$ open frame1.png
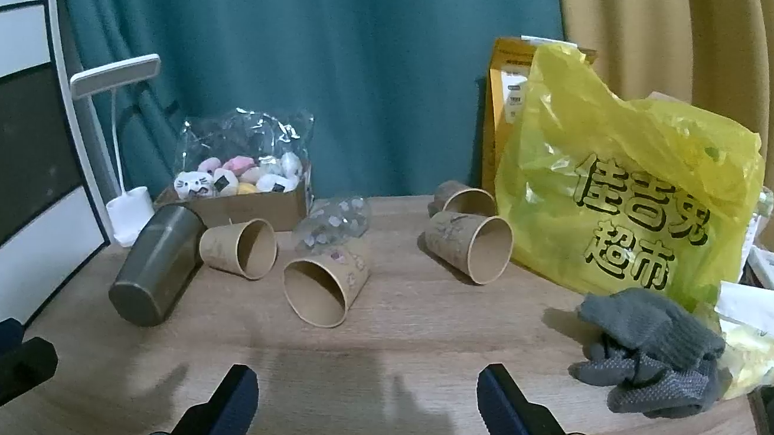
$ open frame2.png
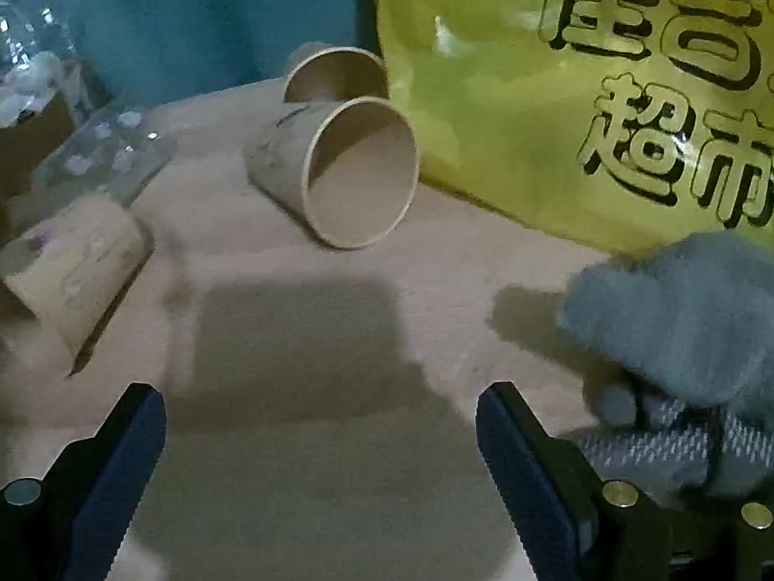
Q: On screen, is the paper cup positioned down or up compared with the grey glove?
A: Up
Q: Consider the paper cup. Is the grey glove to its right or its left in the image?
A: Right
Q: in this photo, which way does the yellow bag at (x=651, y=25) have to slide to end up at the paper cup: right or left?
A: Left
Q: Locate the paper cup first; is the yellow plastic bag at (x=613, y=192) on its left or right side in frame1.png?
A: Right
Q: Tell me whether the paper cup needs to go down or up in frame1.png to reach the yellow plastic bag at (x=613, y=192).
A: Up
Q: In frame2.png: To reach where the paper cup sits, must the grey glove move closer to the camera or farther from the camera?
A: Farther
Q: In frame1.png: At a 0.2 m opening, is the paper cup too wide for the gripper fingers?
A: No
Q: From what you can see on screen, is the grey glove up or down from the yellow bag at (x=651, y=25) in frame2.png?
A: Down
